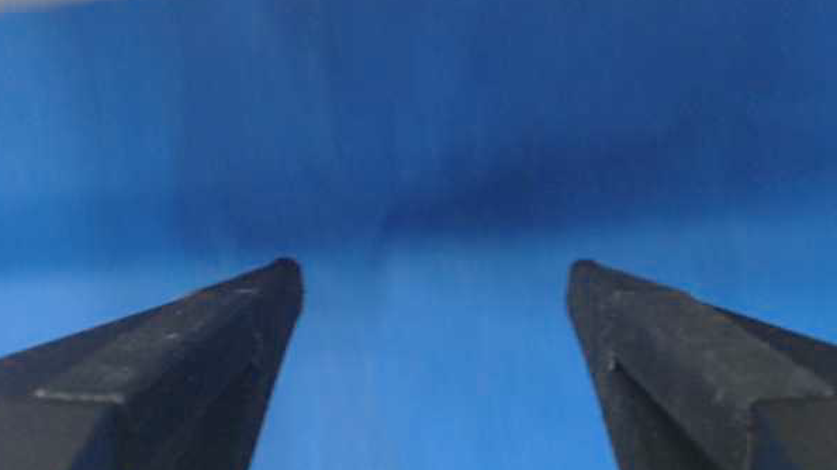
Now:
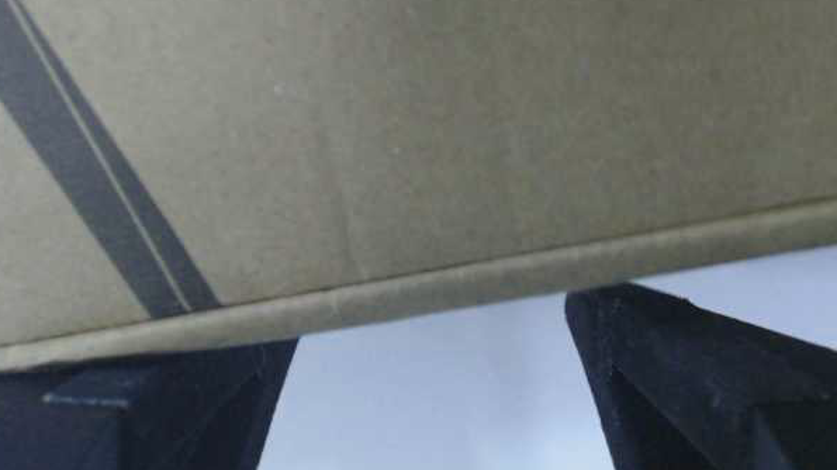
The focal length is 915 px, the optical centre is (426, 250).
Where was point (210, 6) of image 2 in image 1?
out of view
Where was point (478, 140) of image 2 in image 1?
out of view
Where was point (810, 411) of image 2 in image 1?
on the gripper
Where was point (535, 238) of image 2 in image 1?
out of view
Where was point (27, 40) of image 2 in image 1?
out of view
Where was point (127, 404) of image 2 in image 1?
on the gripper
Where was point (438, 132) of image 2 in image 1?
out of view
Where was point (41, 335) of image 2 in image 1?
out of view
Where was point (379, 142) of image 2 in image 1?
out of view
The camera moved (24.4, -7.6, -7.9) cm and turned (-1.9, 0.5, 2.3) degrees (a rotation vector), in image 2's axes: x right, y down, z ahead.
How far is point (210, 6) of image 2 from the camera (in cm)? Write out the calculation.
Same point in image 1: out of view, so can't triangulate
Depth ≈ 8.3 cm
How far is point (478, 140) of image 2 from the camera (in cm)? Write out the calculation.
Same point in image 1: out of view, so can't triangulate
Depth ≈ 8.9 cm
